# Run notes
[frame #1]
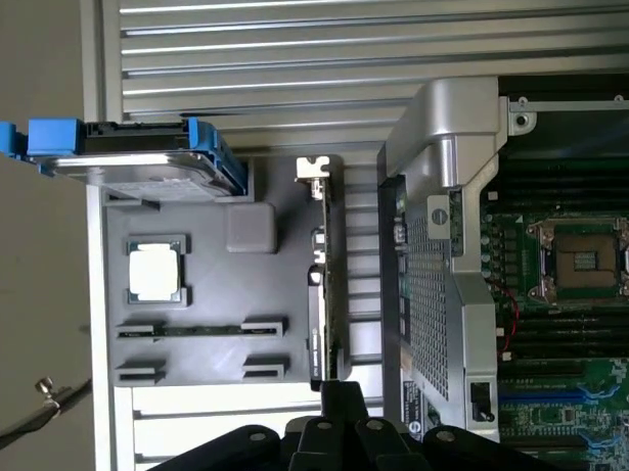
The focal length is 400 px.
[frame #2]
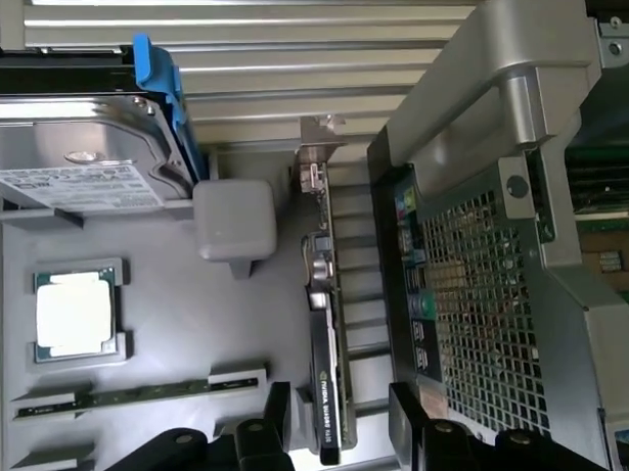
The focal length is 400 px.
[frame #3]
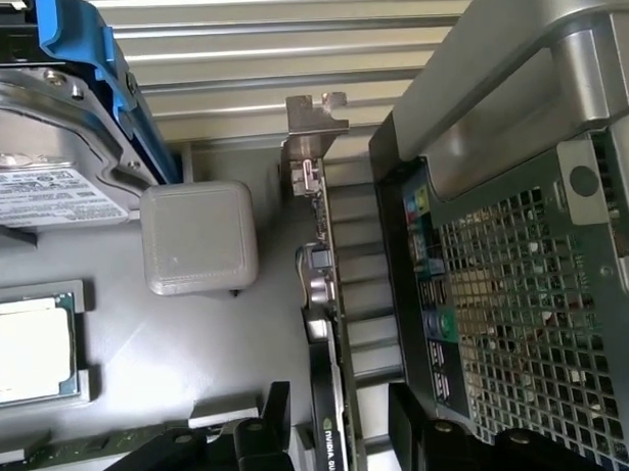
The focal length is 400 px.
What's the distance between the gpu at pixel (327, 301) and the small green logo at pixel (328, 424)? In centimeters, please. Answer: 4.9
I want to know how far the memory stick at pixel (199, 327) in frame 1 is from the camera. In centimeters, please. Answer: 36.0
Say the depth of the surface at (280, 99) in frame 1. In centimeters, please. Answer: 37.9
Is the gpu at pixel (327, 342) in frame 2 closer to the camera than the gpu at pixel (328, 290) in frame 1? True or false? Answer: true
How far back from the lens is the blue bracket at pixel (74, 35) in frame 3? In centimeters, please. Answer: 9.2
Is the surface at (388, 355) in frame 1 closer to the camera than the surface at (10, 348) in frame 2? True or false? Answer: false
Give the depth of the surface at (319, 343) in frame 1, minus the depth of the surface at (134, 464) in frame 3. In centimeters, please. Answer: 20.5
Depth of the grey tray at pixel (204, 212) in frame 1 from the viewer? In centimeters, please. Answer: 36.8
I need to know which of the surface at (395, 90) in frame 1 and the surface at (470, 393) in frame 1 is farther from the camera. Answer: surface at (395, 90) in frame 1
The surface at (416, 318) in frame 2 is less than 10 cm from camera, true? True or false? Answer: false
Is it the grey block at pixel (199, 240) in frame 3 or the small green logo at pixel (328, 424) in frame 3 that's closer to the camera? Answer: grey block
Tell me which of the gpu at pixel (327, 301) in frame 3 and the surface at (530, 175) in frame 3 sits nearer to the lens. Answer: surface at (530, 175) in frame 3
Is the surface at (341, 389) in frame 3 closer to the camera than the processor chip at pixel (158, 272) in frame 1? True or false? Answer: true
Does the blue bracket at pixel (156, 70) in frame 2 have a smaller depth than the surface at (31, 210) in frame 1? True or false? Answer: true
